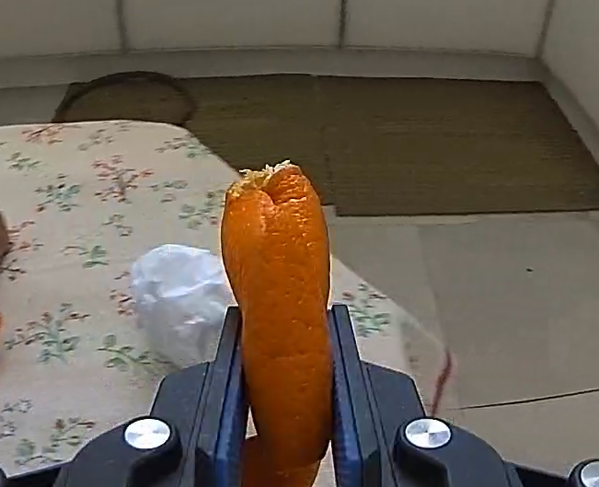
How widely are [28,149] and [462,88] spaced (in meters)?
0.850

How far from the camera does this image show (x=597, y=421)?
0.570 metres

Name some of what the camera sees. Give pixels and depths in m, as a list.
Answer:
- crumpled white plastic bag [178,297]: 0.298 m
- woven mat [390,141]: 0.931 m

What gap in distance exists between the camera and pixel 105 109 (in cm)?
97.6

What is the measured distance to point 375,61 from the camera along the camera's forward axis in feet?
3.376

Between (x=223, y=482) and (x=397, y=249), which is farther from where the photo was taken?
(x=397, y=249)

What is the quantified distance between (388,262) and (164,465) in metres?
0.684

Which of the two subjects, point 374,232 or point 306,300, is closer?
point 306,300

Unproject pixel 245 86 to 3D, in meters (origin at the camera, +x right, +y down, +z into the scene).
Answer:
(-0.102, -0.294, 1.034)

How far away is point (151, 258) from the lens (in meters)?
0.315

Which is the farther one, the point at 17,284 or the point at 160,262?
the point at 17,284

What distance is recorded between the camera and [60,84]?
3.394 ft

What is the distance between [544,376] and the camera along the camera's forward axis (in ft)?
2.031

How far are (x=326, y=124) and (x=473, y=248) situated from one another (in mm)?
347

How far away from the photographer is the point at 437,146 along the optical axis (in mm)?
924

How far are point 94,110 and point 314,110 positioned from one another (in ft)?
1.328

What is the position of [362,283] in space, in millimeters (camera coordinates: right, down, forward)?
(42, 27, 384)

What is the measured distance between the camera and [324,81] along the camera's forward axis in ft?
3.468
